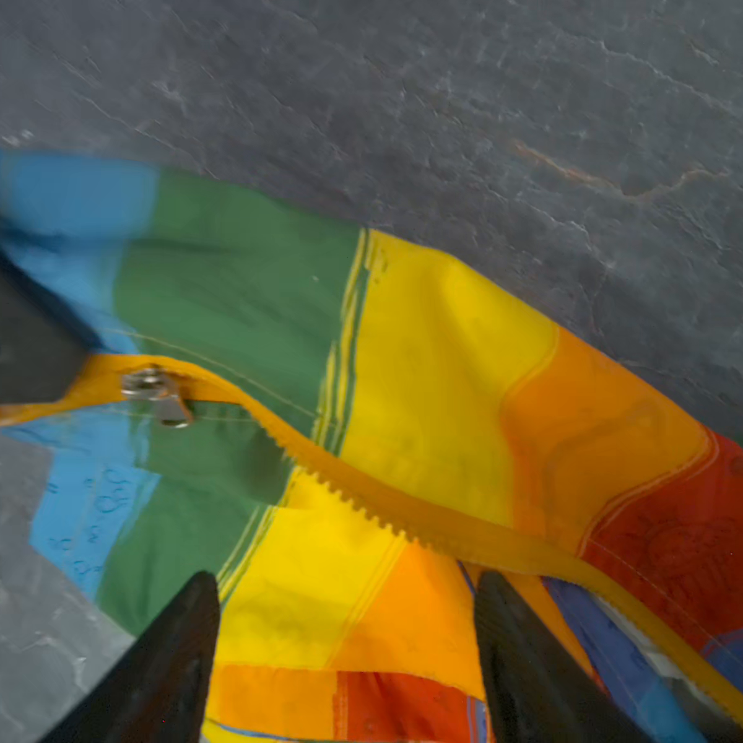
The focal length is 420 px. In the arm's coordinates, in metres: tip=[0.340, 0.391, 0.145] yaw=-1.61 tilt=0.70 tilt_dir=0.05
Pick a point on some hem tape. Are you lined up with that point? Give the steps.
Hem tape: pixel (104, 380)
Where the gripper would land, going straight down: (355, 529)
Gap right in the picture ≈ -0.059 m
Gap up in the picture ≈ 0.047 m
Picture right, in the arm's axes = (cos(yaw), sin(yaw)) = (cos(-1.61), sin(-1.61)) = (-0.039, -0.999)
Picture up, in the arm's axes = (-sin(yaw), cos(yaw)) = (0.999, -0.039)
Move = gap right * picture right + gap up * picture up = -0.059 * (-0.039, -0.999) + 0.047 * (0.999, -0.039) = (0.049, 0.057) m
Goal = tip + move = (0.340, 0.391) + (0.049, 0.057) = (0.389, 0.448) m
Length of the move = sqrt(0.049^2 + 0.057^2) = 0.075 m
Lined up (within 0.02 m)? 0.075 >= 0.02, so no
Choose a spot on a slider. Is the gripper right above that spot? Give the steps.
Slider: pixel (155, 393)
Where the gripper would land, going straight down: (355, 529)
Gap right in the picture ≈ -0.049 m
Gap up in the picture ≈ 0.044 m
Picture right, in the arm's axes = (cos(yaw), sin(yaw)) = (cos(-1.61), sin(-1.61)) = (-0.039, -0.999)
Picture up, in the arm's axes = (-sin(yaw), cos(yaw)) = (0.999, -0.039)
Move = gap right * picture right + gap up * picture up = -0.049 * (-0.039, -0.999) + 0.044 * (0.999, -0.039) = (0.046, 0.047) m
Goal = tip + move = (0.340, 0.391) + (0.046, 0.047) = (0.386, 0.438) m
Length of the move = sqrt(0.046^2 + 0.047^2) = 0.066 m
Lined up (within 0.02 m)? 0.066 >= 0.02, so no
